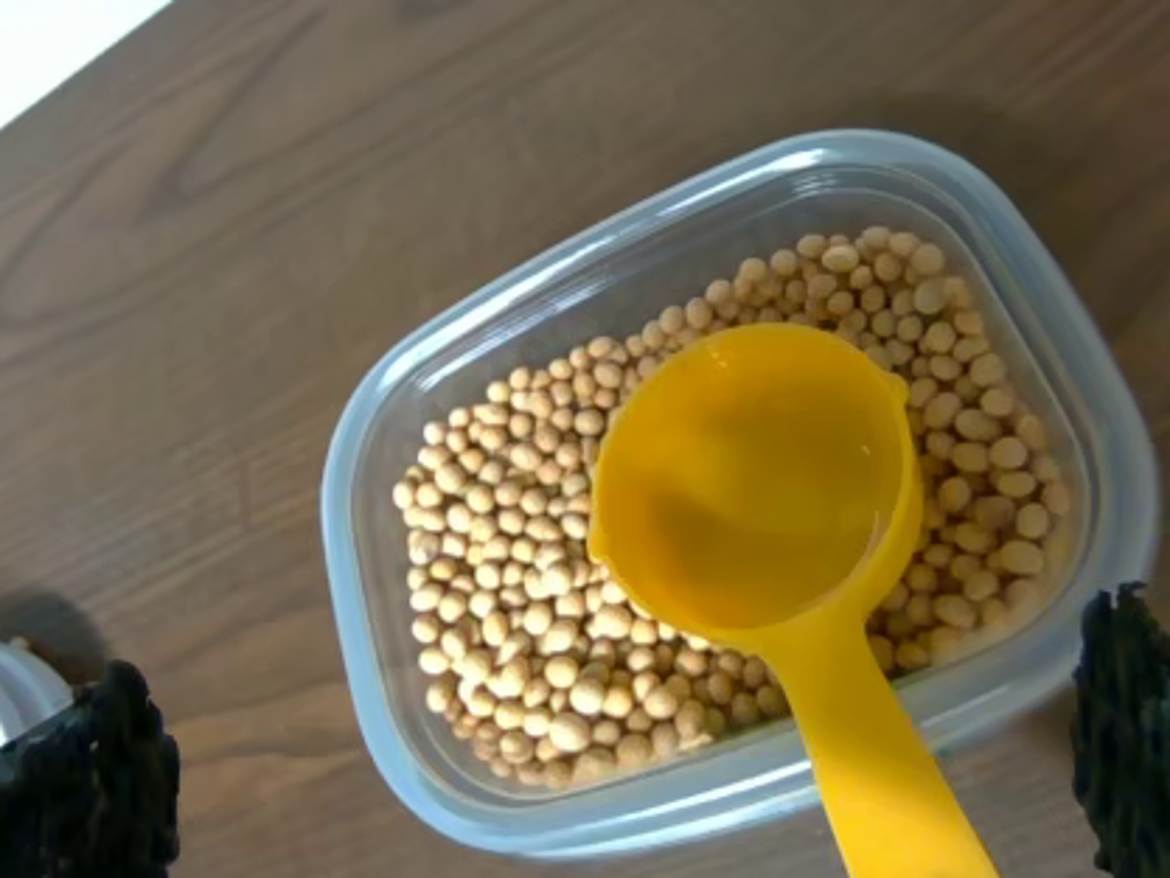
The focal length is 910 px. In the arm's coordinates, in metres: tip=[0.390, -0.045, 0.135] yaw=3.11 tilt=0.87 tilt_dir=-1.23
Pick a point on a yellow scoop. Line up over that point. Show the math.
Yellow scoop: at (756, 495)
Going straight down, the gripper lands at: (758, 745)
Gap right in the picture ≈ -0.003 m
Gap up in the picture ≈ 0.052 m
Picture right, in the arm's axes = (cos(yaw), sin(yaw)) = (cos(3.11), sin(3.11)) = (-1.000, 0.032)
Picture up, in the arm's axes = (-sin(yaw), cos(yaw)) = (-0.032, -1.000)
Move = gap right * picture right + gap up * picture up = -0.003 * (-1.000, 0.032) + 0.052 * (-0.032, -1.000) = (0.001, -0.052) m
Goal = tip + move = (0.390, -0.045) + (0.001, -0.052) = (0.391, -0.097) m
Distance to move = sqrt(0.001^2 + (-0.052)^2) = 0.052 m
Lined up to begin with (within 0.02 m)? 0.052 >= 0.02, so no
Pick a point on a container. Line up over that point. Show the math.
Container: at (851, 180)
Going straight down, the gripper lands at: (758, 745)
Gap right in the picture ≈ 0.027 m
Gap up in the picture ≈ 0.110 m
Picture right, in the arm's axes = (cos(yaw), sin(yaw)) = (cos(3.11), sin(3.11)) = (-1.000, 0.032)
Picture up, in the arm's axes = (-sin(yaw), cos(yaw)) = (-0.032, -1.000)
Move = gap right * picture right + gap up * picture up = 0.027 * (-1.000, 0.032) + 0.110 * (-0.032, -1.000) = (-0.031, -0.109) m
Goal = tip + move = (0.390, -0.045) + (-0.031, -0.109) = (0.359, -0.154) m
Distance to move = sqrt((-0.031)^2 + (-0.109)^2) = 0.113 m
Lined up to begin with (within 0.02 m)? 0.113 >= 0.02, so no
